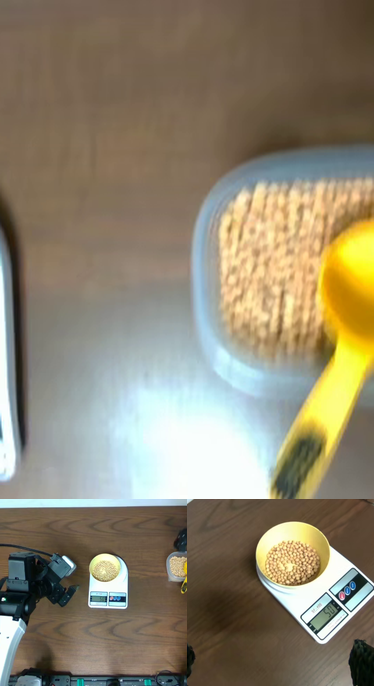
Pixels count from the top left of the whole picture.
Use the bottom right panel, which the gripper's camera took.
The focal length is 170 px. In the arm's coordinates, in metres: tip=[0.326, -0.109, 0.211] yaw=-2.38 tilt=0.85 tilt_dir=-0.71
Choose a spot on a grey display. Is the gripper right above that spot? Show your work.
Grey display: at (329, 613)
Spot straight below the gripper: (284, 658)
Error right in the picture ≈ 0.080 m
Error up in the picture ≈ 0.075 m
Picture right, in the arm's axes = (cos(yaw), sin(yaw)) = (cos(-2.38), sin(-2.38)) = (-0.724, -0.690)
Picture up, in the arm's axes = (-sin(yaw), cos(yaw)) = (0.690, -0.724)
Move = error right × picture right + error up × picture up = 0.080 × (-0.724, -0.690) + 0.075 × (0.690, -0.724) = (-0.006, -0.109) m
Goal = tip + move = (0.326, -0.109) + (-0.006, -0.109) = (0.320, -0.218) m
Distance to move = √((-0.006)² + (-0.109)²) = 0.109 m
Lined up (within 0.02 m)? 0.109 ≥ 0.02, so no
